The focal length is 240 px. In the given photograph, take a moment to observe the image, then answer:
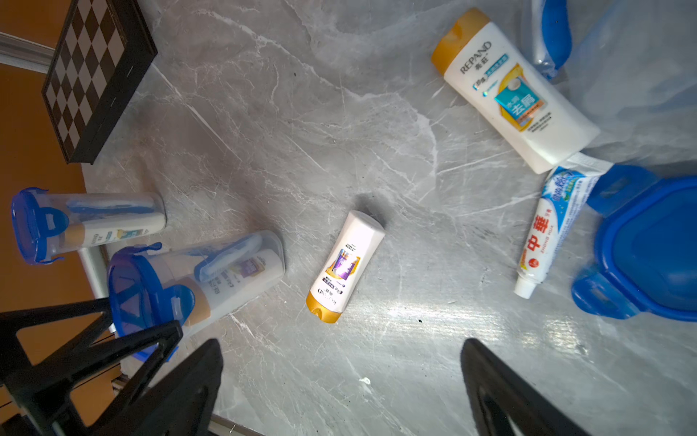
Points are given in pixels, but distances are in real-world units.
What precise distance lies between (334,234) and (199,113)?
26.4 cm

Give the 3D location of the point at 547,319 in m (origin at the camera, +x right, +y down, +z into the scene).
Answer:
(0.167, 0.080, 0.196)

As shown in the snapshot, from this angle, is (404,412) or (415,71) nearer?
(415,71)

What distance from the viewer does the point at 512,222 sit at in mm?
200

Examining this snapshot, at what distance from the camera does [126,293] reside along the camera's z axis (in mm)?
188

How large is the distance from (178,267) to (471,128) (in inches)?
10.63

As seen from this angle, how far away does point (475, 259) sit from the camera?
0.21 metres

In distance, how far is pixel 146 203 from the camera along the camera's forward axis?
39.6 centimetres

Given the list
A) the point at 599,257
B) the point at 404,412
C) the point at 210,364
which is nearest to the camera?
the point at 210,364

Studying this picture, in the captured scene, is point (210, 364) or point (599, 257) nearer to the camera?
point (210, 364)

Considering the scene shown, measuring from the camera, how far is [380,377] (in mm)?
270

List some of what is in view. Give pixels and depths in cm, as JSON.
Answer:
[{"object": "white bottle", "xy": [241, 271], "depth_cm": 25.2}]

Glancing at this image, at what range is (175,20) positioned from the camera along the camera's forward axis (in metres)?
0.35

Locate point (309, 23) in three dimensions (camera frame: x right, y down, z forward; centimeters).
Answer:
(-3.4, -18.8, 26.1)

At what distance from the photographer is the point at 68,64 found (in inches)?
17.19

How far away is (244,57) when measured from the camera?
30.5cm

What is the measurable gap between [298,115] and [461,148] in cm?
17.4

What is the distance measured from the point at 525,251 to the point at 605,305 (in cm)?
6.0
